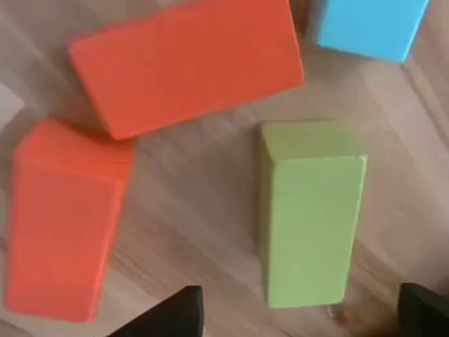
Prompt: If a pan meant to centre the light blue block at [365, 26] went the right way but far too far, which edge of the view would the light blue block at [365, 26] drift toward, left or right?
Response: Left.

Prompt: Would shifting the red-orange bar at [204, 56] to the right, in the camera's view, reduce its clearance from the lime green block at [314, 156]?
Response: Yes.

Prompt: Suppose a hand passes sideways just in front of the lens, blocking the lime green block at [314, 156] earlier than the red-orange bar. From which side, right or left, did it enter?
Response: Right.

Prompt: If the light blue block at [365, 26] must leave the photo by the nearest side, which way does it travel, left or right?
Response: Right.

Prompt: Would the lime green block at [314, 156] have a bigger row number than the red-orange bar in an image array where row 0 is the top?
Response: Yes.

